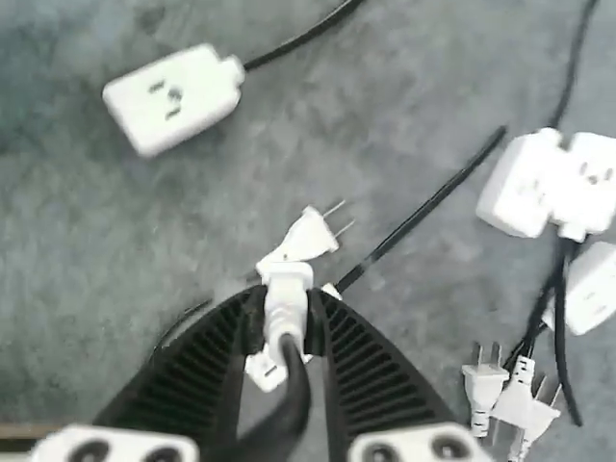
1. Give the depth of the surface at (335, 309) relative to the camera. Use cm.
12.9cm
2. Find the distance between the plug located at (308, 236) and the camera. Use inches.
8.2in
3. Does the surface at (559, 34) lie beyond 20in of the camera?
no
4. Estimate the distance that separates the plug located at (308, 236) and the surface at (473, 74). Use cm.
12.1cm
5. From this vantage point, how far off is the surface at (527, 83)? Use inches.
9.2in
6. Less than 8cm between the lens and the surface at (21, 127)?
no
